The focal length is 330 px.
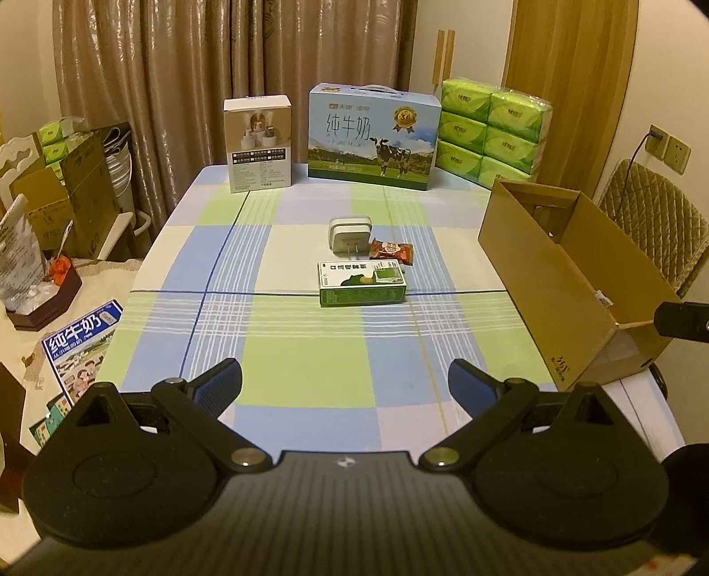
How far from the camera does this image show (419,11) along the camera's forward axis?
3.463 feet

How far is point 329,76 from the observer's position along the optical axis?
1.26 metres

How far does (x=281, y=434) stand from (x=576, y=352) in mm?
336

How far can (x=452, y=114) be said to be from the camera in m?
0.70

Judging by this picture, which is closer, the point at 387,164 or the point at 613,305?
the point at 613,305

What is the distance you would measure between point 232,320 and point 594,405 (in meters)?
0.40

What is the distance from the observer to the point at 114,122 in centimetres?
123.2

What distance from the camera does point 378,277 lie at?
43.7 cm

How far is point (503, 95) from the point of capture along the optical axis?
1.943 ft

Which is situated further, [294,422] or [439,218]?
[439,218]

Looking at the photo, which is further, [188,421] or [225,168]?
[225,168]

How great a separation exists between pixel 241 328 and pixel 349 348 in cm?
13.7

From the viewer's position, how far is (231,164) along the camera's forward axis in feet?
1.99

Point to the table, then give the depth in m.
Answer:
(310, 377), 0.352 m

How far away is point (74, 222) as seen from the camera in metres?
0.81

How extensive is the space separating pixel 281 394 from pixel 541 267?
35.7cm

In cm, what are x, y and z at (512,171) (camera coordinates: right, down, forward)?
(38.8, -26.1, 67.7)

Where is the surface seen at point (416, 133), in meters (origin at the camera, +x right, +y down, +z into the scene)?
(0.144, -0.306, 0.622)
